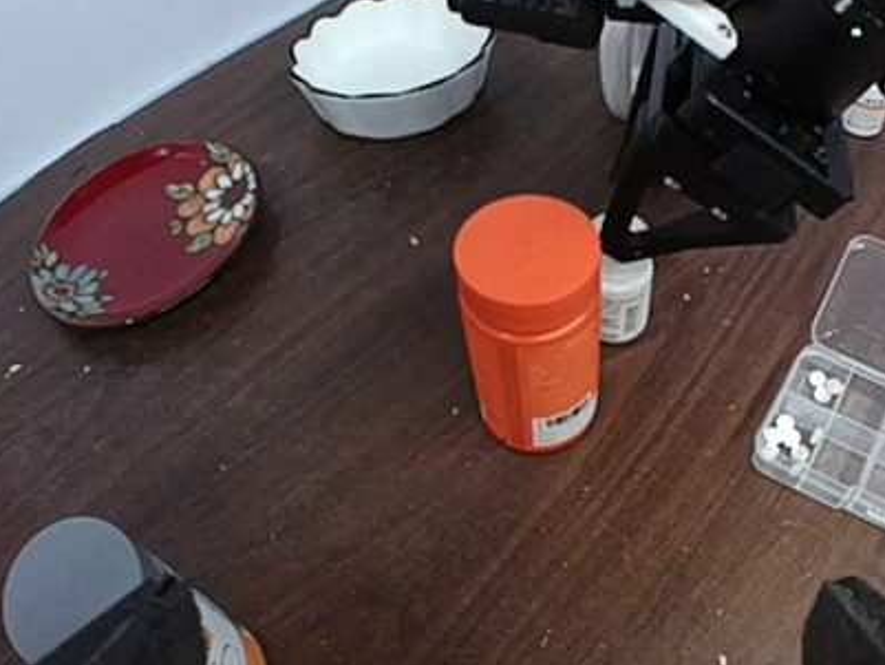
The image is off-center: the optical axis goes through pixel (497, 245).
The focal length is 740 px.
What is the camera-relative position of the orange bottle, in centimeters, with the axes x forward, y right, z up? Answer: [24.7, 1.0, -2.6]
